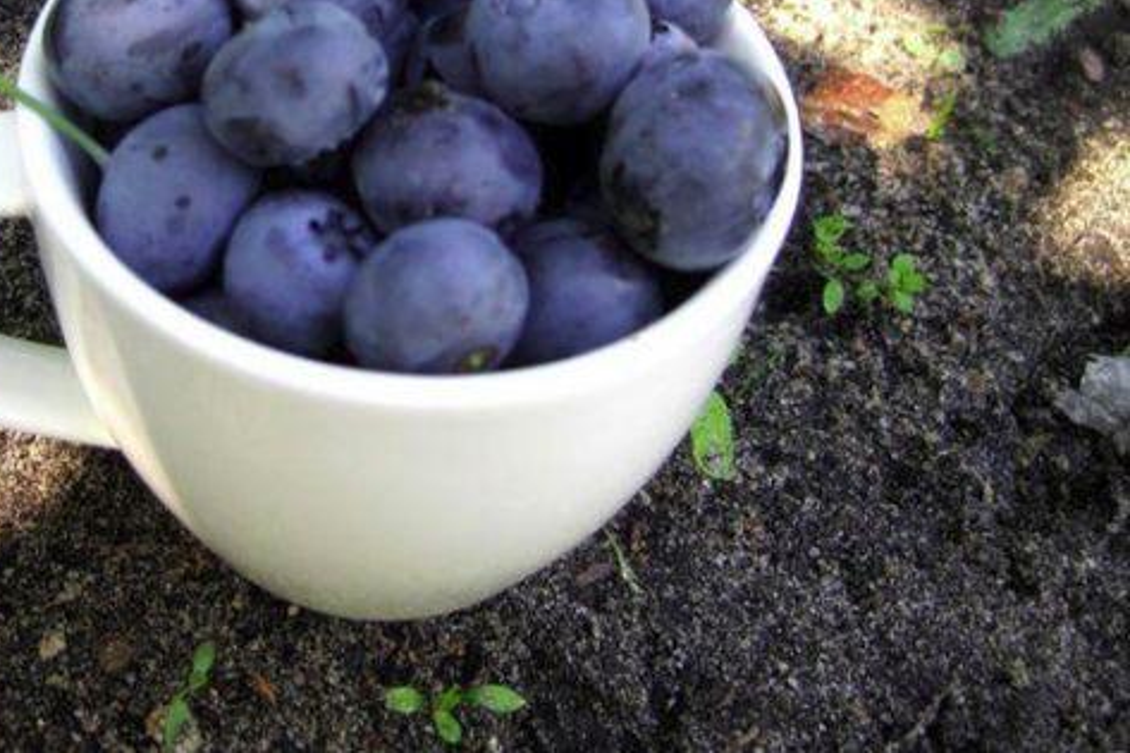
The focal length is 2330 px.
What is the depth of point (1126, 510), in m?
0.31
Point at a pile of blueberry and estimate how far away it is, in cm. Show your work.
Position in the image: (419, 115)
Edge pixels: (60, 87), (784, 130)
Size in the image = √((784 - 60)² + (130 - 87)²) = 725 px
Real size ≈ 6.9 cm
Distance = focal length · real size / size in the image = 2330 · 6.9 / 725 = 22.2 cm
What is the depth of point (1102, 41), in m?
0.37
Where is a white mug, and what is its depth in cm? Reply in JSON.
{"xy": [285, 417], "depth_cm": 21.4}
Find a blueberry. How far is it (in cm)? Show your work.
Position in the image: (694, 161)
Edge pixels: (667, 266), (720, 56)
Size in the image = √((720 - 667)² + (266 - 56)²) = 217 px
Real size ≈ 2.0 cm
Distance = focal length · real size / size in the image = 2330 · 2.0 / 217 = 21.5 cm
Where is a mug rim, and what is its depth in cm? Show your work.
Position in the image: (373, 381)
Edge pixels: (22, 151), (760, 288)
Size in the image = √((760 - 22)² + (288 - 151)²) = 751 px
Real size ≈ 6.9 cm
Distance = focal length · real size / size in the image = 2330 · 6.9 / 751 = 21.4 cm
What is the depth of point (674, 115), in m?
0.22
